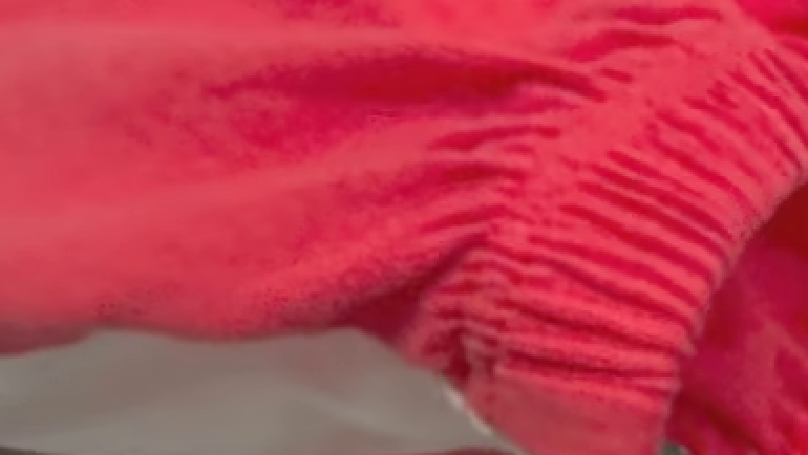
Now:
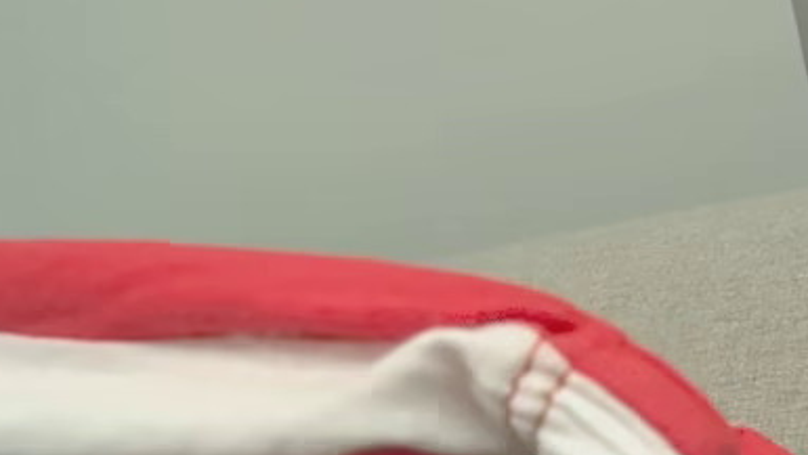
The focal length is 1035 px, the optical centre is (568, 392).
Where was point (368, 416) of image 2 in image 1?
moved
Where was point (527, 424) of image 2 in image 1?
moved
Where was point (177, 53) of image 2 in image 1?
out of view
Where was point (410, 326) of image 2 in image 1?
moved
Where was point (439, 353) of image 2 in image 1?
moved
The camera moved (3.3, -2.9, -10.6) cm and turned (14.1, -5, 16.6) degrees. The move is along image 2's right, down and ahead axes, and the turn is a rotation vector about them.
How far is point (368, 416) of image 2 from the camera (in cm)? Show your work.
Same point in image 1: it moved, so can't triangulate
Depth ≈ 9.8 cm
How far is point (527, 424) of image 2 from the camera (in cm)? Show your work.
Same point in image 1: it moved, so can't triangulate
Depth ≈ 9.2 cm
